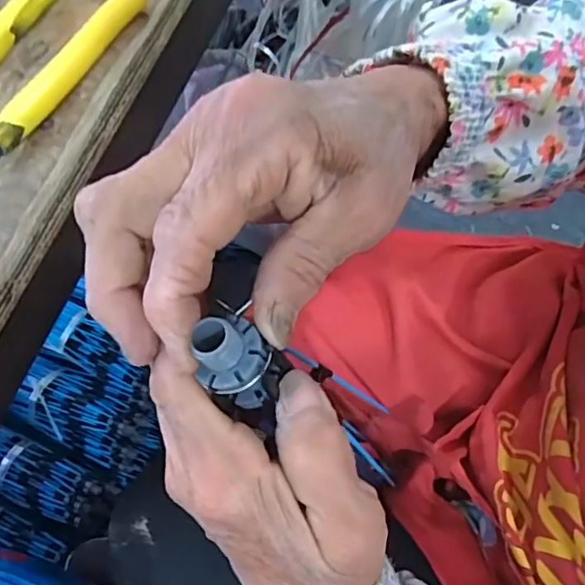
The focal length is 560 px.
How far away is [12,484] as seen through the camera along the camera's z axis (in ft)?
2.620

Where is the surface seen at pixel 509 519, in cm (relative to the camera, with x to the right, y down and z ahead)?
(12.7, 13.4, 31.0)

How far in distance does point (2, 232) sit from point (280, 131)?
0.150 metres

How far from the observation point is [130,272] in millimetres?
174

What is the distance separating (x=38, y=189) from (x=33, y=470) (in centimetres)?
67.5

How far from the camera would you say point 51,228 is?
0.264 m

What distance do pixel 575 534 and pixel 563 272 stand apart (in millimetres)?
186

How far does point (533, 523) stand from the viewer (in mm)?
302

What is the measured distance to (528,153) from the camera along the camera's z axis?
0.861ft

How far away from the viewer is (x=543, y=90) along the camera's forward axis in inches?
9.58

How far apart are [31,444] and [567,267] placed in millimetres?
757

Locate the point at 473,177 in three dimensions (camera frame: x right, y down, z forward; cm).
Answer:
(8.1, -4.8, 26.1)

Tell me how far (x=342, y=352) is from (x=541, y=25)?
203 millimetres

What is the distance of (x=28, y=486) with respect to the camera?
788 millimetres

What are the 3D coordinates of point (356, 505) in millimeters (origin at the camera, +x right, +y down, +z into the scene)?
(20, 67, 165)

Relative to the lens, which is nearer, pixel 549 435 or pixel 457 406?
pixel 549 435

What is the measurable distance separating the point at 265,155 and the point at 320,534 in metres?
0.113

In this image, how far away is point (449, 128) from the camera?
8.87 inches

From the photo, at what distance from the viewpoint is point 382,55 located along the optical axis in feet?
0.795
